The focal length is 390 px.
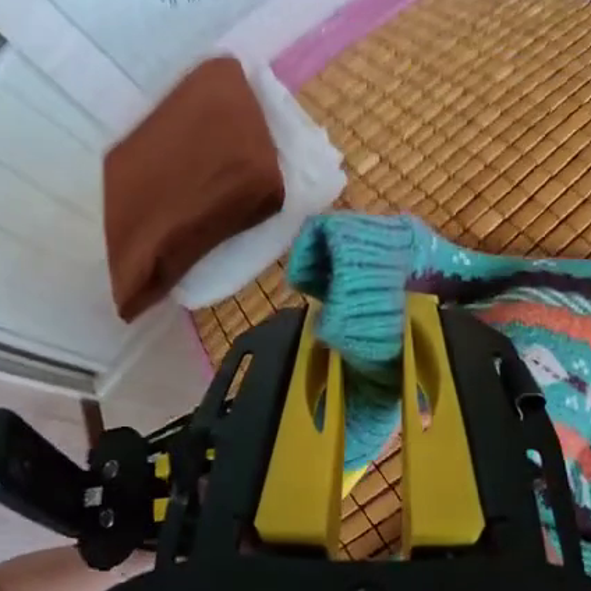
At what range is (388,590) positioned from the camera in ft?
0.145

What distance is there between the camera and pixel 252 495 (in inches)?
2.61

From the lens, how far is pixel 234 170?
0.451 meters

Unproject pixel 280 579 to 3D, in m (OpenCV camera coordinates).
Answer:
(-0.004, 0.040, 0.048)

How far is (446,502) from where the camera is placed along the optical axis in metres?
0.059

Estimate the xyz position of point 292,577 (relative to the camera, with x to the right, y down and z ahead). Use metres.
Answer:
(-0.002, 0.040, 0.048)

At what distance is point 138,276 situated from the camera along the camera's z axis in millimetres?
482

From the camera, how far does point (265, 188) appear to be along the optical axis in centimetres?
44.5

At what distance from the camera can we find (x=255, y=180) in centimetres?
44.3

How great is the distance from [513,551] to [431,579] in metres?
0.016

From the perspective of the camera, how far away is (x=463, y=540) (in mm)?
53

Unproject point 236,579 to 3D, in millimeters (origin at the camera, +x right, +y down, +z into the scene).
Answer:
(-10, 41, 49)

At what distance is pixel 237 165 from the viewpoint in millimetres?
453
